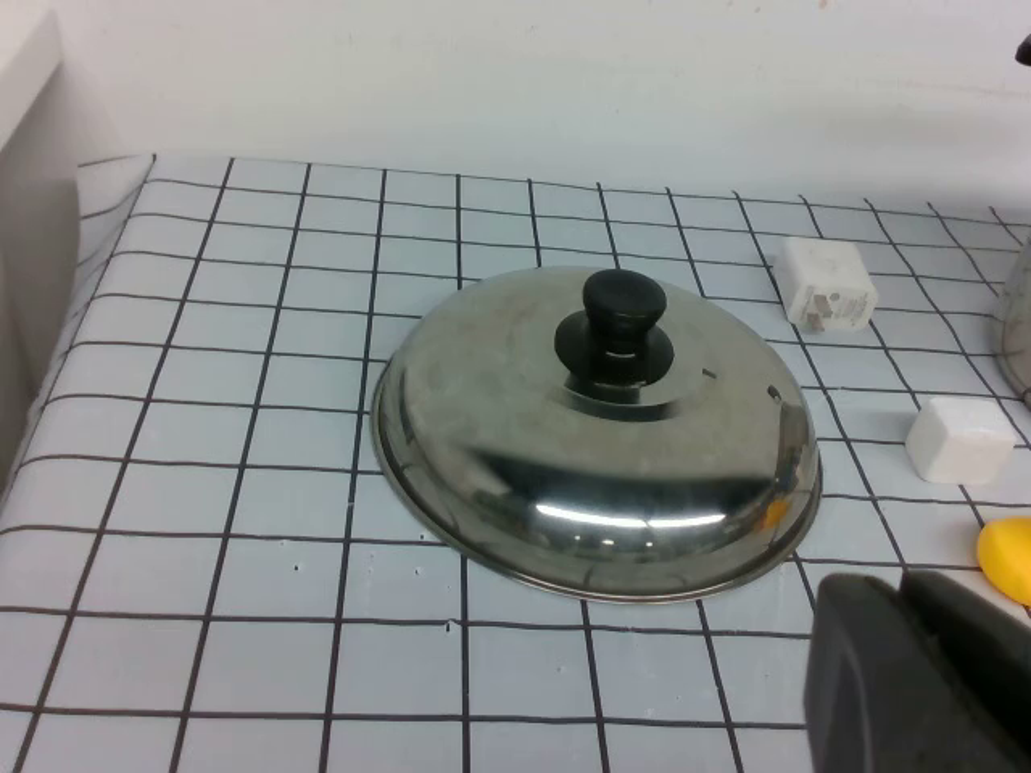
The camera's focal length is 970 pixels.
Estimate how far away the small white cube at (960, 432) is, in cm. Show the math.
Actual size: about 4.4 cm
Edges: (958, 484), (962, 398)
Size in pixels = sqrt((962 - 958)^2 + (484 - 398)^2) = 86 px
Depth = focal length * actual size / size in pixels = 970 * 4.4 / 86 = 49.6 cm
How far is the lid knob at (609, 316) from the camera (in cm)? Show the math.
Actual size: about 6.2 cm
Edges: (603, 271), (620, 399)
Size in pixels = sqrt((620 - 603)^2 + (399 - 271)^2) = 129 px
Depth = focal length * actual size / size in pixels = 970 * 6.2 / 129 = 46.6 cm
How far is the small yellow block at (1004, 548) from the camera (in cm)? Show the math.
Actual size: about 3.5 cm
Edges: (1004, 519), (1004, 593)
Size in pixels = 593 - 519 = 74 px
Depth = focal length * actual size / size in pixels = 970 * 3.5 / 74 = 45.9 cm
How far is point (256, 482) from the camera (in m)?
0.442
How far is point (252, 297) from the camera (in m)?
0.554
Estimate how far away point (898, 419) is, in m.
0.538
